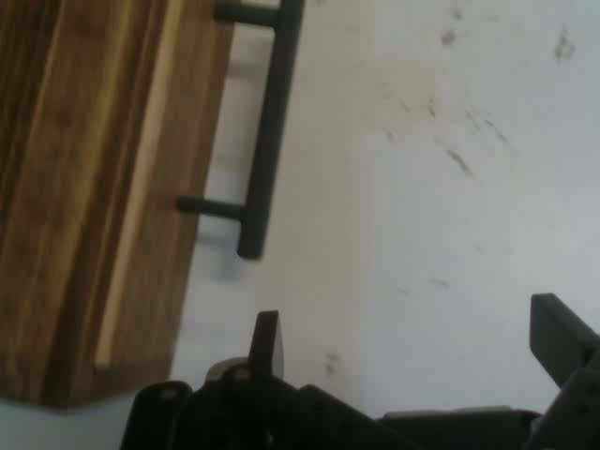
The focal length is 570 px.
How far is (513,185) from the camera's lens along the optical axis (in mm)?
392

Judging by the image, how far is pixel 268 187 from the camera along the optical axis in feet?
1.166

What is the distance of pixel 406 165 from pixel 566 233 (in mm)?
116

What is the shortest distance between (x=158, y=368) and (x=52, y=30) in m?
0.211

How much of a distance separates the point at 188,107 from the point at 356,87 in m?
0.133

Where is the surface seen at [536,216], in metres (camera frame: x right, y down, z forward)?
(0.160, -0.006, 0.387)

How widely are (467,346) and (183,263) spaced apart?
0.645ft

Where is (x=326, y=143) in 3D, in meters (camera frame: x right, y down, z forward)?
(0.019, -0.058, 0.408)

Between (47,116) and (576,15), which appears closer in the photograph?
(47,116)

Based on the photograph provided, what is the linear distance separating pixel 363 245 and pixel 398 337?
0.067 metres

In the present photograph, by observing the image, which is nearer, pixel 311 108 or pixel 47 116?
pixel 47 116

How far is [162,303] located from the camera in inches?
13.74

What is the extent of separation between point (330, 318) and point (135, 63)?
0.207 meters

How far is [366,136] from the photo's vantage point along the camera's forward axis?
40.6 cm

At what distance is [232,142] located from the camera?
1.355 feet

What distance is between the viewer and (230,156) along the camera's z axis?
16.20 inches

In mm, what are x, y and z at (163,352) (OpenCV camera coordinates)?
(-89, 83, 371)

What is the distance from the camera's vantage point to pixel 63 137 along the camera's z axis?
0.267 meters

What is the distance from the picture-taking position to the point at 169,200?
32.9 cm

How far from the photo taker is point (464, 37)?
41.2 centimetres

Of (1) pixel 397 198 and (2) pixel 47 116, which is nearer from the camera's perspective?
(2) pixel 47 116
